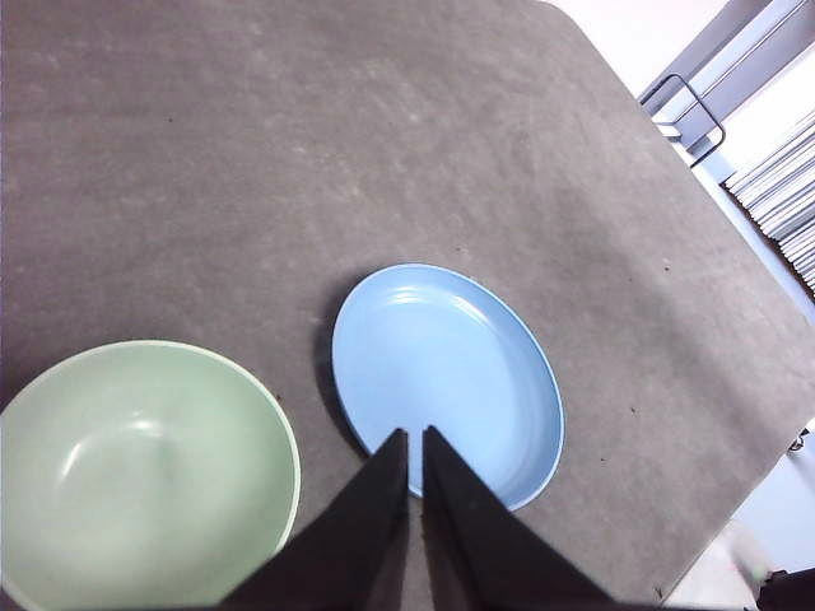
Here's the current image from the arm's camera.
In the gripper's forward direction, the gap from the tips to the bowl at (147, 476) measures 16 cm.
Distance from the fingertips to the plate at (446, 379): 33 cm.
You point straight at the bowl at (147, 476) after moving 15 cm left and 12 cm down.
